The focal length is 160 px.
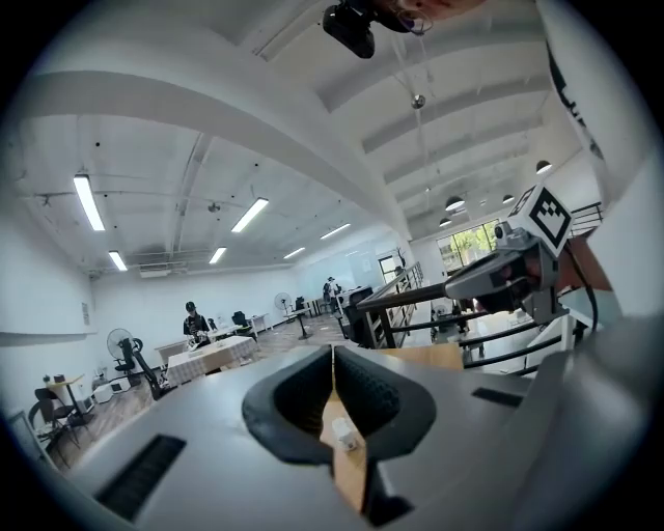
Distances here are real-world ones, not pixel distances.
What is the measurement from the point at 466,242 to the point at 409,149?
14.610ft

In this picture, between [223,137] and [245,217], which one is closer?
[223,137]

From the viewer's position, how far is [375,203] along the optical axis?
2345 millimetres

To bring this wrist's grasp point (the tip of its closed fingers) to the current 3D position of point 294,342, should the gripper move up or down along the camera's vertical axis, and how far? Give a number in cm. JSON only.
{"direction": "down", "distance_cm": 215.8}

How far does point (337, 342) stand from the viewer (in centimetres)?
353.4

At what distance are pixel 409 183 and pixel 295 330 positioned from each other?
6.714m

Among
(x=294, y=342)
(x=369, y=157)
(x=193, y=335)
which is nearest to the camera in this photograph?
(x=193, y=335)

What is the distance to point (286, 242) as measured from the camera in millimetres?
6956

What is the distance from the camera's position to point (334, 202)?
4983mm

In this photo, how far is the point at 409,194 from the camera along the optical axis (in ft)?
16.870

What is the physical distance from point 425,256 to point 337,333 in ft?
15.433

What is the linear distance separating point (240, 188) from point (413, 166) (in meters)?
4.716

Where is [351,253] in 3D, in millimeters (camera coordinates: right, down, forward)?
(795, -546, 6276)

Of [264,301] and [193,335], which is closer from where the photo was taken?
[193,335]

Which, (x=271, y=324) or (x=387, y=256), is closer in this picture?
(x=387, y=256)

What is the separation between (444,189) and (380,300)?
6.618 m

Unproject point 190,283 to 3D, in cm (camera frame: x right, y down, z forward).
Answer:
(-519.5, 61.2, 461.0)

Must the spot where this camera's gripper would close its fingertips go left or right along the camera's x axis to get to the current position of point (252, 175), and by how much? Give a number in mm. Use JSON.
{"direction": "left", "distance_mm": 1698}

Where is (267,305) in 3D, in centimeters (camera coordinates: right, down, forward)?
(-294.2, 176.0, 676.7)

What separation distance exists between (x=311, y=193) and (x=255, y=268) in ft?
13.675

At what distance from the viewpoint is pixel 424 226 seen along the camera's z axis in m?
5.998

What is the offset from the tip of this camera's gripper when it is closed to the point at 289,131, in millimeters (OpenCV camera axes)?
(-303, -1020, 777)

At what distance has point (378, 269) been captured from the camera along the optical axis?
5918 millimetres

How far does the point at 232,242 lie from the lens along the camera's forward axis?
5265 mm

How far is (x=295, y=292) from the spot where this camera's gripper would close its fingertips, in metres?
7.575

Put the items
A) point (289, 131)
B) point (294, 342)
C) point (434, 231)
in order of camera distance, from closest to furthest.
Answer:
1. point (289, 131)
2. point (294, 342)
3. point (434, 231)

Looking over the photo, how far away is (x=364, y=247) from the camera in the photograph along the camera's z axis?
6103mm
